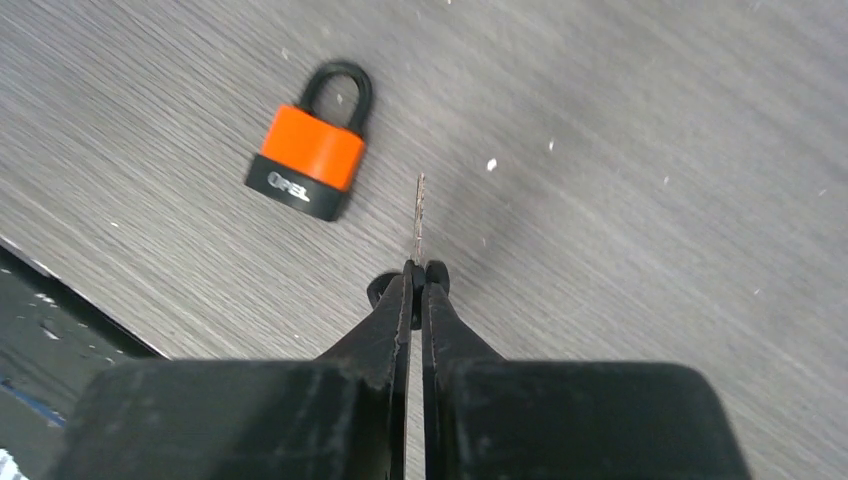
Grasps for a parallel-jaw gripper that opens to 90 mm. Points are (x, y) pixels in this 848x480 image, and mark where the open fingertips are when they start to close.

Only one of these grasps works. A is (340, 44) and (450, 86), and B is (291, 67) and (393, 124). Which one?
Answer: B

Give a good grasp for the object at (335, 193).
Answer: [[265, 108], [386, 162]]

